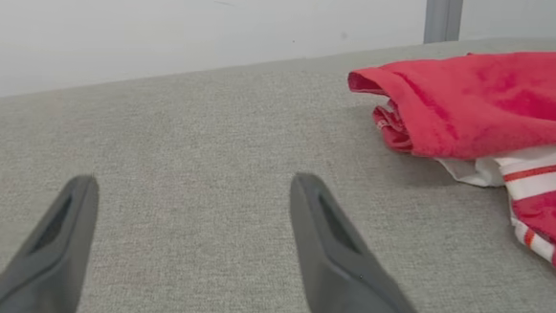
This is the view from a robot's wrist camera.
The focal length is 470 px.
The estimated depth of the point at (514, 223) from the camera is 26.5 centimeters.
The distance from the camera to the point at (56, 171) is 32.0 centimeters.
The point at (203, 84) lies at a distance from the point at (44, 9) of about 30.6 centimeters.
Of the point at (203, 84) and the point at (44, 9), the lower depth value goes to the point at (203, 84).
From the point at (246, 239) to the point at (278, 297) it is 3.8 centimeters.
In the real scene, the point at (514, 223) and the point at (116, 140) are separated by 25.8 centimeters, point to point.
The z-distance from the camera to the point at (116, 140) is 34.9 centimeters.
